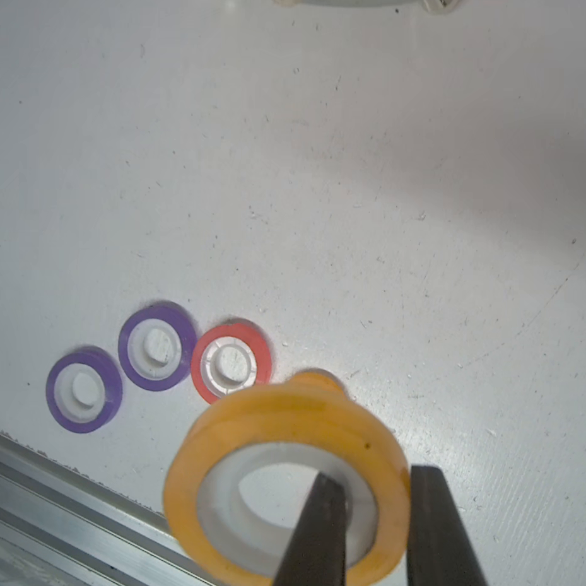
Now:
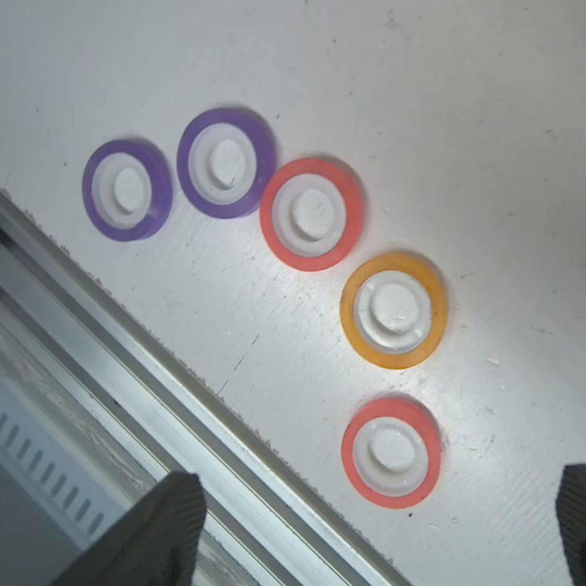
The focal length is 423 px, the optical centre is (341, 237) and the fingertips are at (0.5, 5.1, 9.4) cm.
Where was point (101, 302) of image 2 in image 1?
[81, 486]
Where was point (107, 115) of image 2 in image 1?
[55, 336]
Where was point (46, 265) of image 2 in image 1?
[27, 470]
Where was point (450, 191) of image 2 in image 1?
[325, 318]
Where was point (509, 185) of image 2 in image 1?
[363, 302]
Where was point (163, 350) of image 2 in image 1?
[141, 508]
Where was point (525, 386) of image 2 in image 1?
[418, 441]
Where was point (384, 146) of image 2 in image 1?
[271, 299]
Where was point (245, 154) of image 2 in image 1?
[170, 336]
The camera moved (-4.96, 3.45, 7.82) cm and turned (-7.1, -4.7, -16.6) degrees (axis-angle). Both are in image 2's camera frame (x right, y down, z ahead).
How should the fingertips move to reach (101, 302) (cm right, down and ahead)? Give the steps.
Match in image 1: (81, 486)
Lens distortion: small, but non-square pixels can throw off triangulation
Estimated depth ≈ 24.9 cm
Right of the camera ≈ -14.2 cm
Down from the camera ≈ 3.6 cm
From the fingertips = (right, down, depth) - fingertips = (-14.2, 3.6, 24.9) - (0.5, 5.1, 9.4) = (-14.7, -1.5, 15.5) cm
Between the fingers? no
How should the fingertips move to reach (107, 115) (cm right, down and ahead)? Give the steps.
Match in image 1: (55, 336)
Lens distortion: small, but non-square pixels can throw off triangulation
Estimated depth ≈ 23.9 cm
Right of the camera ≈ -13.3 cm
Down from the camera ≈ -6.5 cm
From the fingertips = (right, down, depth) - fingertips = (-13.3, -6.5, 23.9) - (0.5, 5.1, 9.4) = (-13.8, -11.6, 14.5) cm
Between the fingers? no
